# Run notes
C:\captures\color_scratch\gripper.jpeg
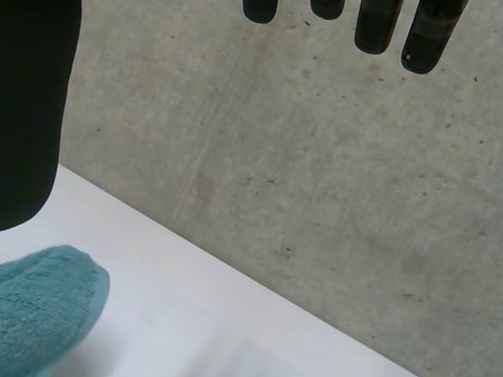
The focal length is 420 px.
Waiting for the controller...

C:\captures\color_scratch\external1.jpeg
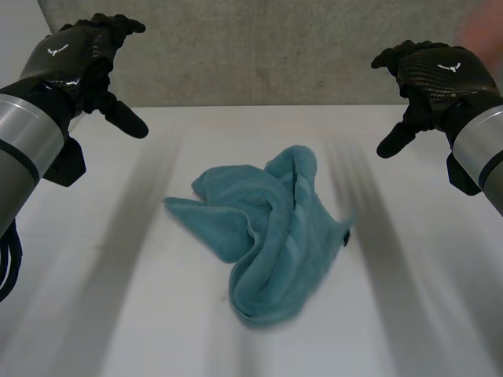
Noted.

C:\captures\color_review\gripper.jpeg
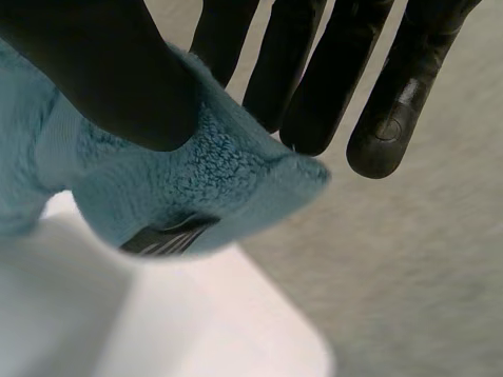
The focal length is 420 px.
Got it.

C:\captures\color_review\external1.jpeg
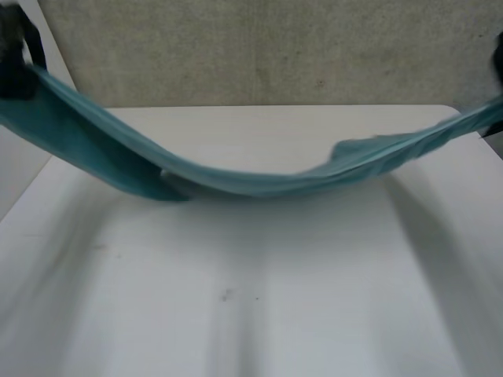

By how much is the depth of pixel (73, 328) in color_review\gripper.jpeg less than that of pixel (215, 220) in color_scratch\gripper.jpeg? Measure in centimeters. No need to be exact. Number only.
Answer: 27
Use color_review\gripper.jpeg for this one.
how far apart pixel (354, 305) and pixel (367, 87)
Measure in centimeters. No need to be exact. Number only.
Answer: 39
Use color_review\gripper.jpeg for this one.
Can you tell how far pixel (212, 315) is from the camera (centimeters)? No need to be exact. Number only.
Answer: 63
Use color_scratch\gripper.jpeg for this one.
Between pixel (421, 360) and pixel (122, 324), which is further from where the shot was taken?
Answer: pixel (421, 360)
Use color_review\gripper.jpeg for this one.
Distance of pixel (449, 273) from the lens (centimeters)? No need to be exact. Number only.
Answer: 71
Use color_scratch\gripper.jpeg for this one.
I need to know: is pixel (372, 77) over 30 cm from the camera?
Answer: Yes
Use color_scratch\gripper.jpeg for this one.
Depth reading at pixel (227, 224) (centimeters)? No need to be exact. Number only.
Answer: 74
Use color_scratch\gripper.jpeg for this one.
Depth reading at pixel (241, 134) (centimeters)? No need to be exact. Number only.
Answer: 71
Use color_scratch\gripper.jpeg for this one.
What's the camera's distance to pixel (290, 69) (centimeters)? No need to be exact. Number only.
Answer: 67
